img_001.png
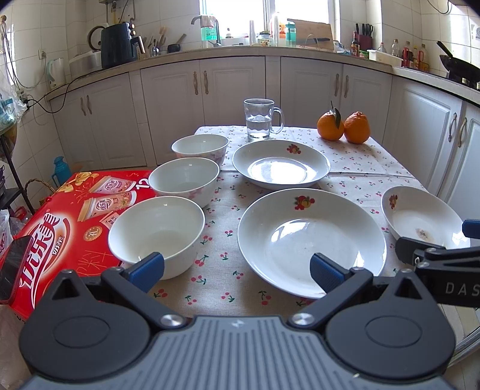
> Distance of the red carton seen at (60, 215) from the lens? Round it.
14 in or so.
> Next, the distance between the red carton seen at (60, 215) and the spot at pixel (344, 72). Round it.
57 in or so.
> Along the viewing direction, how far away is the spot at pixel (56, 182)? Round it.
That's 46 in.
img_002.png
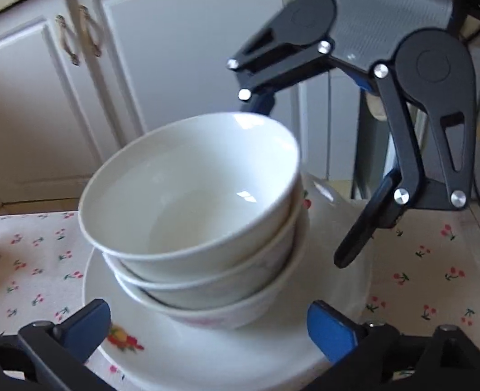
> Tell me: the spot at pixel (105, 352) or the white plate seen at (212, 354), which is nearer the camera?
The spot at pixel (105, 352) is closer.
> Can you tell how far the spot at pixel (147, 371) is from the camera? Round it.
I'd say 6 in.
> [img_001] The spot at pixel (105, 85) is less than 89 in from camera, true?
Yes.
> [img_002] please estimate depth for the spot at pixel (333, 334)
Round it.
Looks like 5 in.
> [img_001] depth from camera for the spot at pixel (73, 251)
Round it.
I'd estimate 11 in.
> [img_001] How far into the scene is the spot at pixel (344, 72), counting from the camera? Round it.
I'd estimate 41 in.
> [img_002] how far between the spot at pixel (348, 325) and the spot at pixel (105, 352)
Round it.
Somewhere around 5 in.
